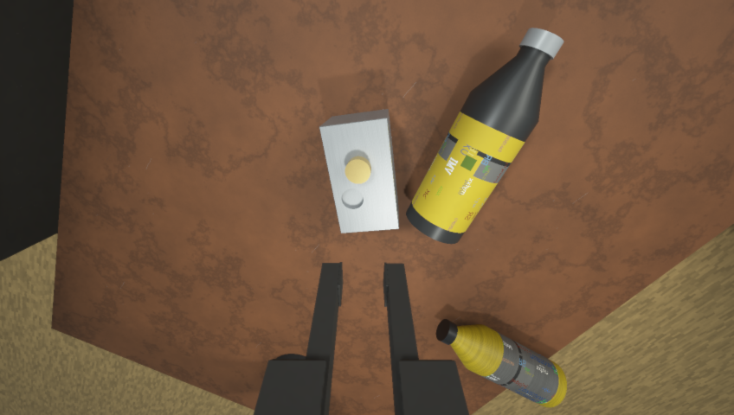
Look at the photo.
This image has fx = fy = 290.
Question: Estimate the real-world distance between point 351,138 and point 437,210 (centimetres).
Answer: Around 10.8 cm

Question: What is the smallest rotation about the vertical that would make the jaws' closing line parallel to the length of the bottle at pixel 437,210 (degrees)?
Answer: Around 69 degrees

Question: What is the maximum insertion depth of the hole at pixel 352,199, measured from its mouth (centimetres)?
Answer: Around 0.5 cm

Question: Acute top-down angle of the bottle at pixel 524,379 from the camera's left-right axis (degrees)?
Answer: Around 30 degrees

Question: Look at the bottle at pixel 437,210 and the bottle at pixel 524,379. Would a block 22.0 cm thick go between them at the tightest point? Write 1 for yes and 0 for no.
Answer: 0

